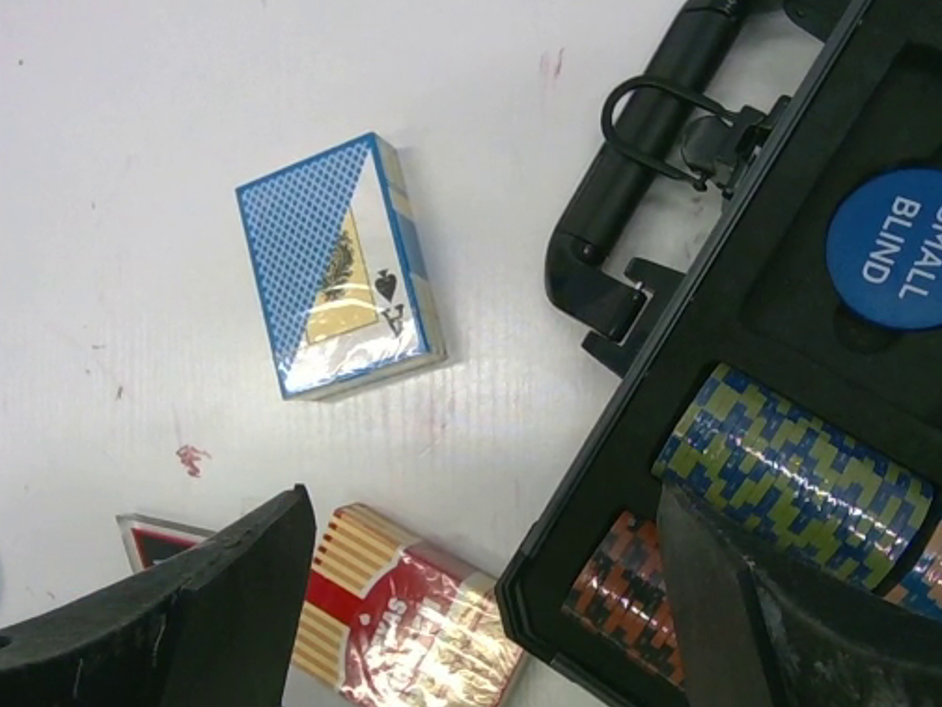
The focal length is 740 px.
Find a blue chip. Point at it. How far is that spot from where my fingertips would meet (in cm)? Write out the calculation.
Where the fingertips would meet: at (484, 509), depth: about 14.9 cm
Blue chip: at (916, 239), depth: about 21.8 cm
Forward = object depth - fingertip depth = 21.8 - 14.9 = 6.9 cm
Right of the fingertips: about 12.7 cm
Down from the fingertips: about -7.1 cm
Straight-line distance = sqrt(forward^2 + right^2 + down^2) = sqrt(6.9^2 + 12.7^2 + (-7.1)^2) = 16.1 cm
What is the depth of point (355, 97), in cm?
30.6
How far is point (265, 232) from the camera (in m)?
0.291
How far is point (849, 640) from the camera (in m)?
0.073
